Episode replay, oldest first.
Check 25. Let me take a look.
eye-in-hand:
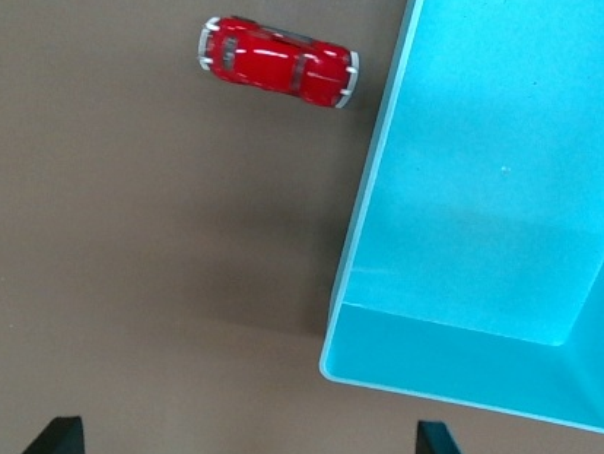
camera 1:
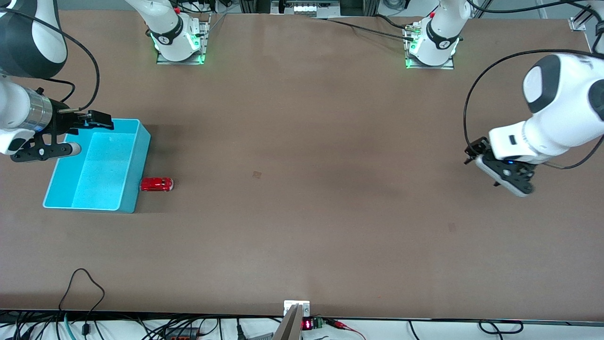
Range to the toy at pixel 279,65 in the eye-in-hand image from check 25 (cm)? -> 40.1 cm
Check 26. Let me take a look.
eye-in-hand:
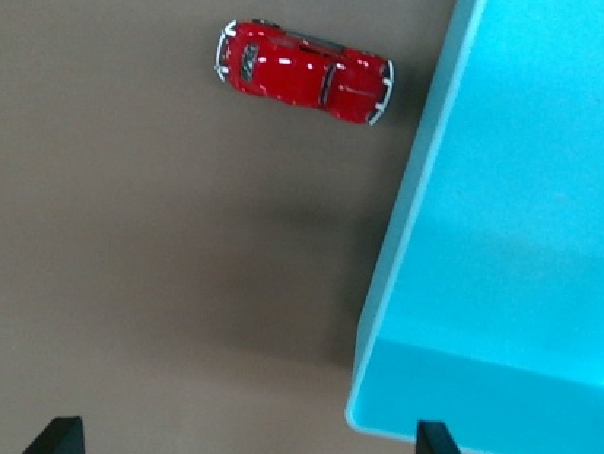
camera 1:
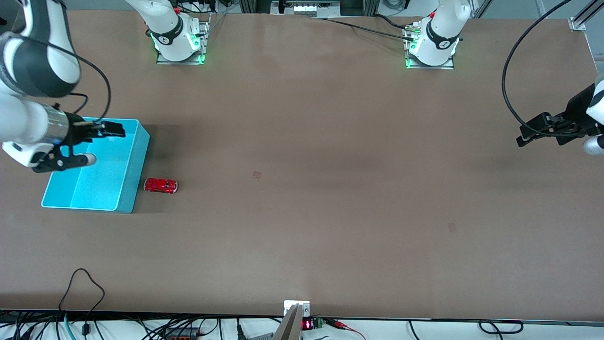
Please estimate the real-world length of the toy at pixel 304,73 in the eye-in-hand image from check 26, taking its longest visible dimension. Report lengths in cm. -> 11.8 cm
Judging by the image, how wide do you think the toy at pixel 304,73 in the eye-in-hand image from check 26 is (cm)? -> 4.3 cm
